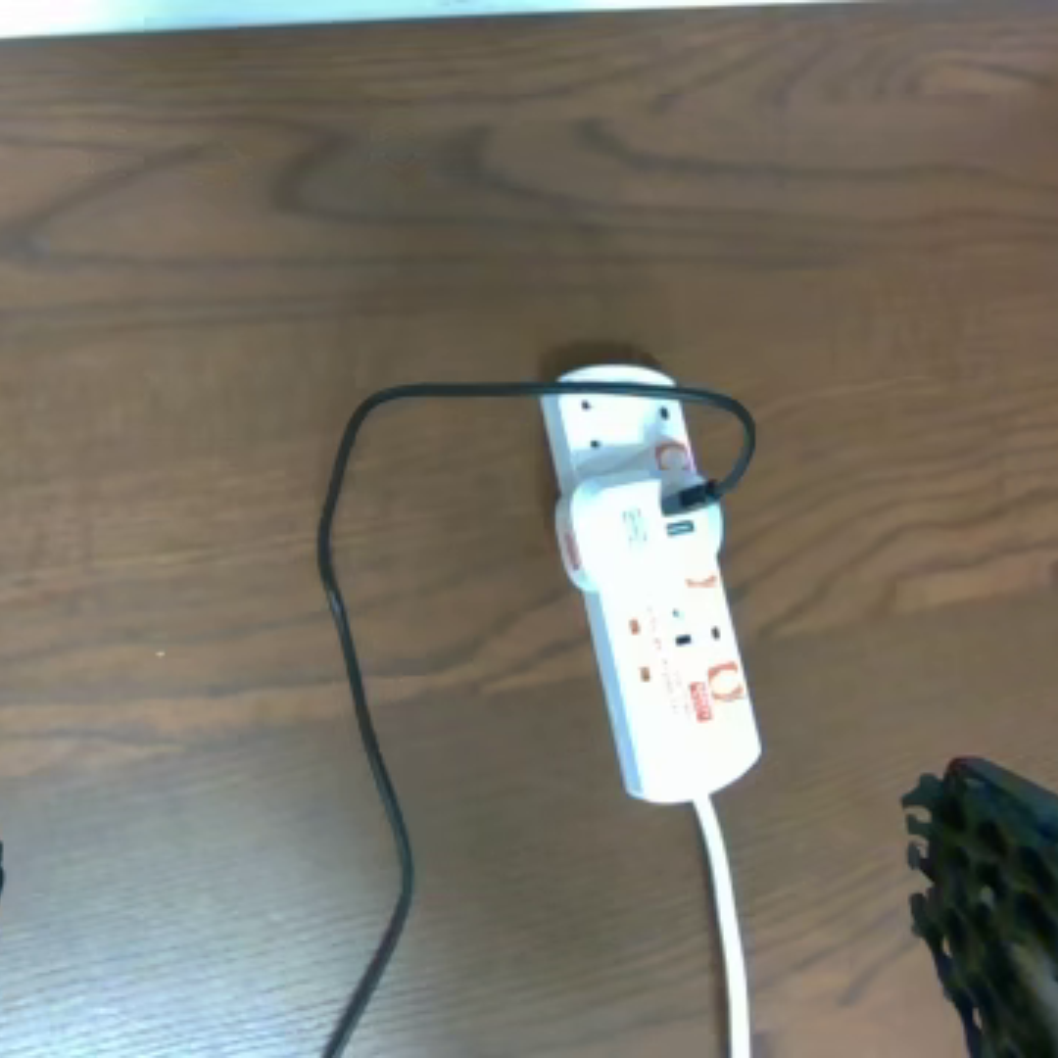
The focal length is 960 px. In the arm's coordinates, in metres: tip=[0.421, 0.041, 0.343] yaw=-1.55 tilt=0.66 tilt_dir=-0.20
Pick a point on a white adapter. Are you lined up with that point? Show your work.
White adapter: pixel (639, 553)
Spot straight below the gripper: (290, 760)
Offset right in the picture ~ 0.146 m
Offset up in the picture ~ 0.090 m
Picture right, in the arm's axes = (cos(yaw), sin(yaw)) = (cos(-1.55), sin(-1.55)) = (0.021, -1.000)
Picture up, in the arm's axes = (-sin(yaw), cos(yaw)) = (1.000, 0.021)
Move = offset right * picture right + offset up * picture up = 0.146 * (0.021, -1.000) + 0.090 * (1.000, 0.021) = (0.093, -0.144) m
New position = tip + move = (0.421, 0.041) + (0.093, -0.144) = (0.514, -0.103) m
Length of the move = sqrt(0.093**2 + (-0.144)**2) = 0.171 m
Lined up (within 0.02 m)? 0.171 >= 0.02, so no
